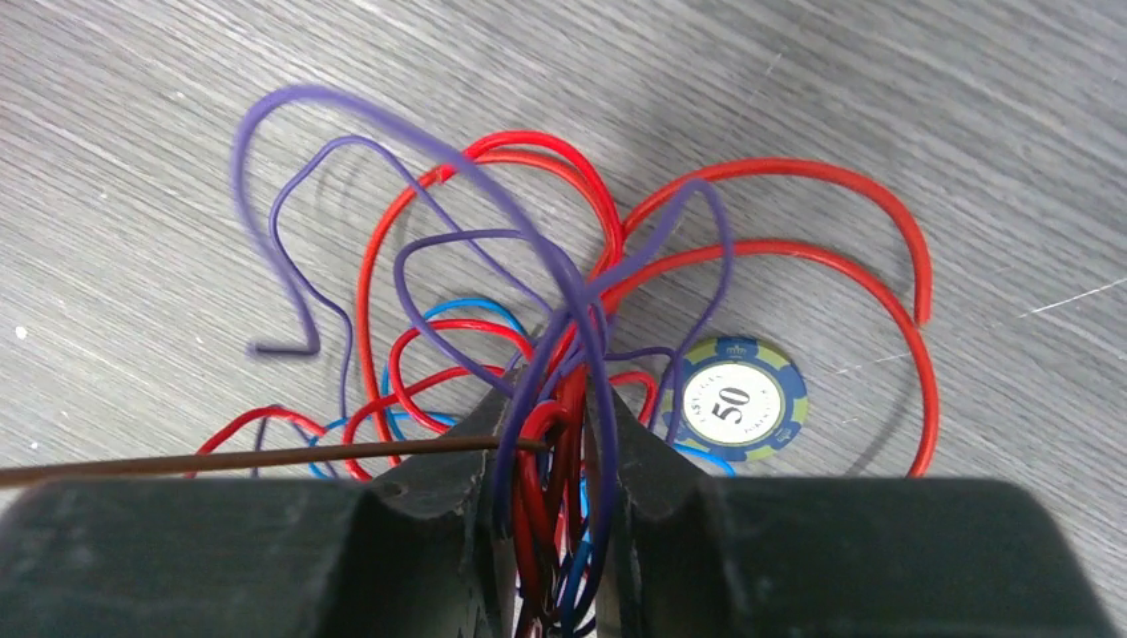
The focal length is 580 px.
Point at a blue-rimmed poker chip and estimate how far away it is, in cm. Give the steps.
Location: (744, 404)
Opposite edges: (681, 378), (803, 421)
Size in pixels = √((803 − 681)² + (421 − 378)²) = 129 px
Physical size ≈ 3.5 cm
Depth = focal length × physical size / size in pixels = 580 × 3.5 / 129 = 15.7 cm
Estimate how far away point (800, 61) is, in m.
0.124
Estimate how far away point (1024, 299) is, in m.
0.135
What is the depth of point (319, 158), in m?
0.159
